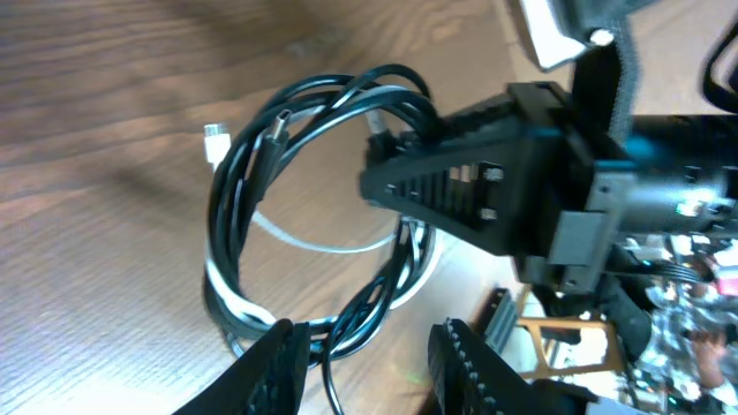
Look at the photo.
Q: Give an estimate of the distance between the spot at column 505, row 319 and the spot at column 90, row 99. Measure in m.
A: The vector from the spot at column 505, row 319 to the spot at column 90, row 99 has a length of 0.567 meters.
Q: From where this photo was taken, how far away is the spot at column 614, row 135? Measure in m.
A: The spot at column 614, row 135 has a depth from the camera of 0.151 meters.
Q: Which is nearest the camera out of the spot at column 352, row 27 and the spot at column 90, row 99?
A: Of the spot at column 90, row 99 and the spot at column 352, row 27, the one nearer the lens is the spot at column 90, row 99.
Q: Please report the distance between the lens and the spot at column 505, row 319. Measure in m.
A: The spot at column 505, row 319 is at a depth of 0.575 meters.
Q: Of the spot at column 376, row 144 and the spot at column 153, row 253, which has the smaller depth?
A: Weighing the spot at column 376, row 144 against the spot at column 153, row 253 for camera distance, the nearer is the spot at column 376, row 144.
